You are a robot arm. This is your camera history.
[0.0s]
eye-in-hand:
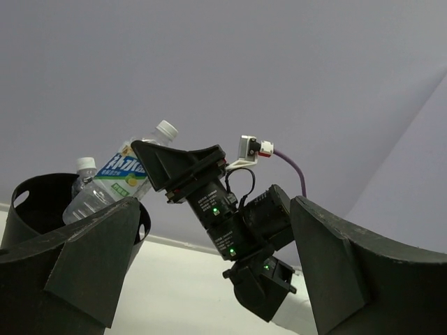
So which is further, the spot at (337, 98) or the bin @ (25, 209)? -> the spot at (337, 98)
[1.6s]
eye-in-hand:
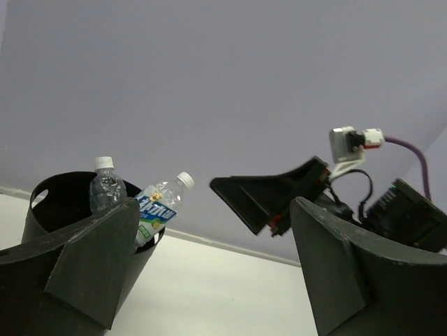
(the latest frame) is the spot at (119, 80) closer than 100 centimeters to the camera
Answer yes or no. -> yes
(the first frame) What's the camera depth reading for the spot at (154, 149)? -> 35.0 centimeters
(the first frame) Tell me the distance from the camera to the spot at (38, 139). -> 64.4 centimeters
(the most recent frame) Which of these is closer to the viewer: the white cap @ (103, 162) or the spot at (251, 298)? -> the white cap @ (103, 162)
